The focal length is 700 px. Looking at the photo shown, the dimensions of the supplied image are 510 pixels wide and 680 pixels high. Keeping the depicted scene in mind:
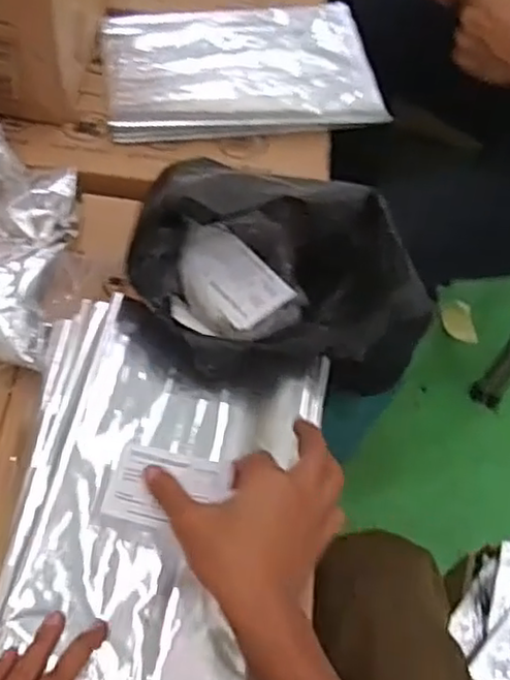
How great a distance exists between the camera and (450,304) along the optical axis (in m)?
1.249

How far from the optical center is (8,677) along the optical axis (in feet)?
1.377

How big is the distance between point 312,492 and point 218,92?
506 mm

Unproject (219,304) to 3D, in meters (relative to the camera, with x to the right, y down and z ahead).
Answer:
(-0.030, -0.028, 0.564)

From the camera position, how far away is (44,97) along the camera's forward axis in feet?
2.326

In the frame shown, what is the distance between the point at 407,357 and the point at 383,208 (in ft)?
1.449

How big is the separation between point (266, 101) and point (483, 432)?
632 millimetres

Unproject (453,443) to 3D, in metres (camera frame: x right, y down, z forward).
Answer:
(0.311, 0.166, 1.132)

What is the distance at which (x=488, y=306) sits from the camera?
1.245 metres

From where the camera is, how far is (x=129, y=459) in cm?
49.7

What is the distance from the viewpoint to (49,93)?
70.7 centimetres

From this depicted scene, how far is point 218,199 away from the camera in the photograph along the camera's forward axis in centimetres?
53.2

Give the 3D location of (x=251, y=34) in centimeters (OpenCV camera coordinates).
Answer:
(-0.7, -35.5, 83.7)

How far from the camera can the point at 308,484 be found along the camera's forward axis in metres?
0.460

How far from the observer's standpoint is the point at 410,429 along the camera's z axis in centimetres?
114.8

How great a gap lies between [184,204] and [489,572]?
19.07 inches
